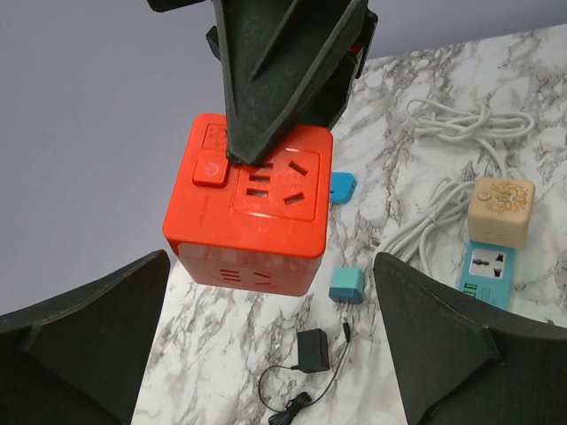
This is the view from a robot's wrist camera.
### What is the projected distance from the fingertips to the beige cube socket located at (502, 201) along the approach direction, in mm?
165mm

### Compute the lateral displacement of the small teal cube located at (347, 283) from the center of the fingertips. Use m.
right by 0.090m

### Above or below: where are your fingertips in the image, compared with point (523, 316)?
above

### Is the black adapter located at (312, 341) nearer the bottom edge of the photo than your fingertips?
yes

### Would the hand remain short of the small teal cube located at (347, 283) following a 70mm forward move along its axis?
yes

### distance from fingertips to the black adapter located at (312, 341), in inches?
13.3in

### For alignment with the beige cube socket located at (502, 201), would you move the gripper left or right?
right

